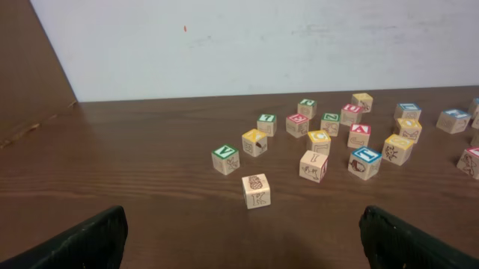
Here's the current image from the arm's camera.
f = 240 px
If the items were listed from top to bottom as they appear in the image, would the yellow block at (254, 140) come after the plain block at (255, 190)?
Answer: No.
A caption banner slides in from one edge of the photo. From which edge, bottom or top, must it come to cover the yellow block at (254, 140) before the plain block at (255, 190)?
Answer: Top.
